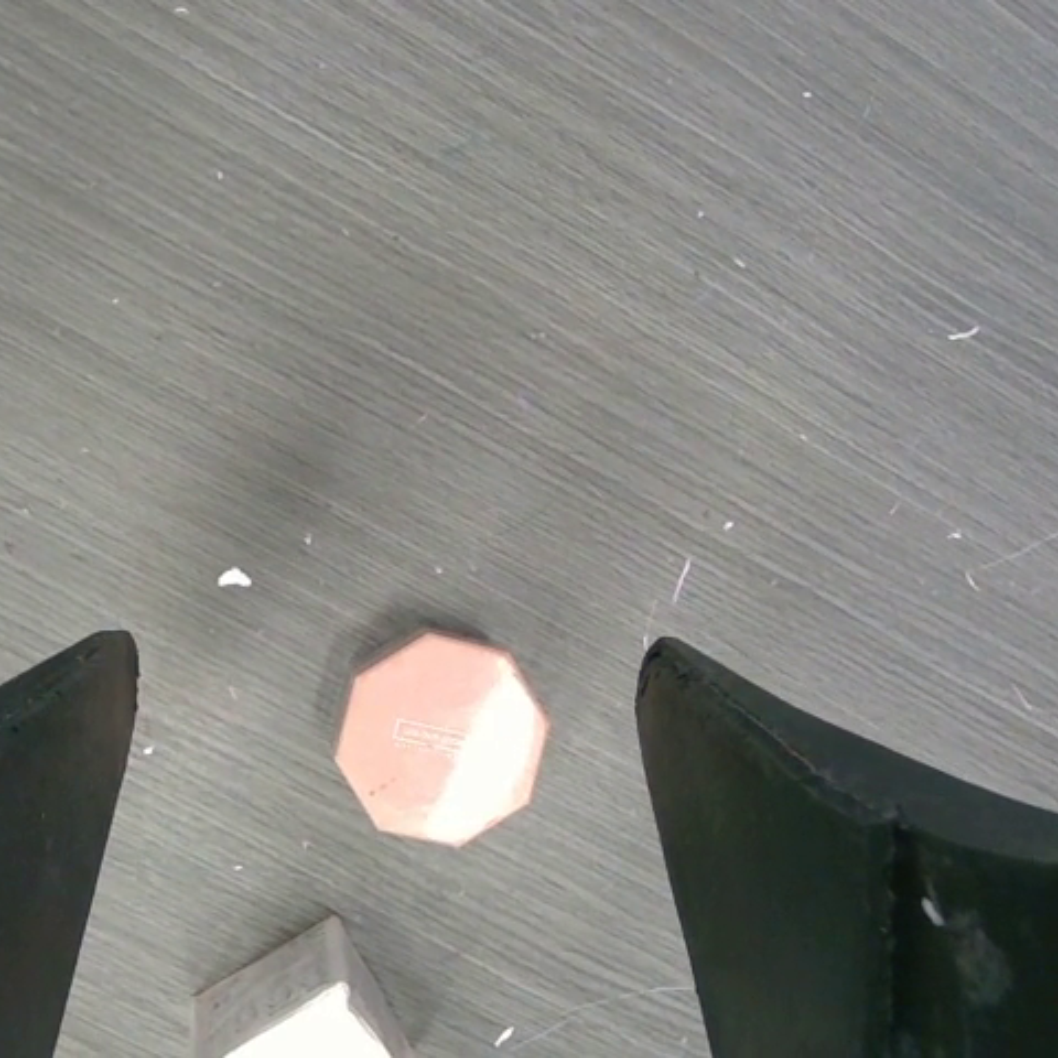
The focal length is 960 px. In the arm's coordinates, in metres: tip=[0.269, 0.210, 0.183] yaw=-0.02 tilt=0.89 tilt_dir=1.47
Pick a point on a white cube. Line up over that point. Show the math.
White cube: at (296, 1008)
Spot straight below the gripper: (333, 602)
Offset right in the picture ≈ -0.012 m
Offset up in the picture ≈ -0.115 m
Picture right, in the arm's axes = (cos(yaw), sin(yaw)) = (cos(-0.02), sin(-0.02)) = (1.000, -0.020)
Picture up, in the arm's axes = (-sin(yaw), cos(yaw)) = (0.020, 1.000)
Move = offset right × picture right + offset up × picture up = -0.012 × (1.000, -0.020) + (-0.115) × (0.020, 1.000) = (-0.014, -0.115) m
Goal = tip + move = (0.269, 0.210) + (-0.014, -0.115) = (0.255, 0.095) m
Length of the move = √((-0.014)² + (-0.115)²) = 0.116 m
Lined up before the move (within 0.02 m)? 0.116 ≥ 0.02, so no
